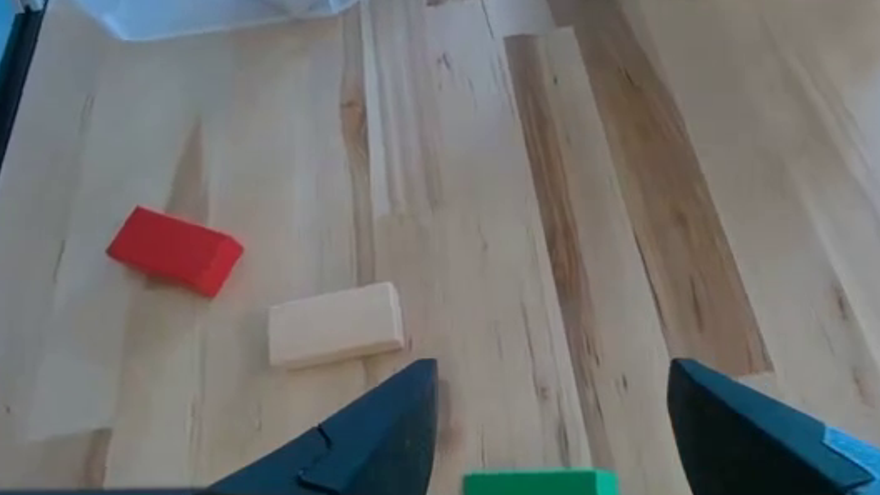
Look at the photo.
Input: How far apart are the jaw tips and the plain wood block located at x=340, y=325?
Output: 16.9 cm
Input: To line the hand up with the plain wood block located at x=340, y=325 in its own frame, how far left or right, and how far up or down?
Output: 9.0 cm to the left; 5.0 cm down
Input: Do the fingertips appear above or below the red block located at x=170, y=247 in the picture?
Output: below
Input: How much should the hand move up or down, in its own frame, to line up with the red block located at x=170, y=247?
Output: 2.2 cm down
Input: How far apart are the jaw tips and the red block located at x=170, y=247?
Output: 25.3 cm
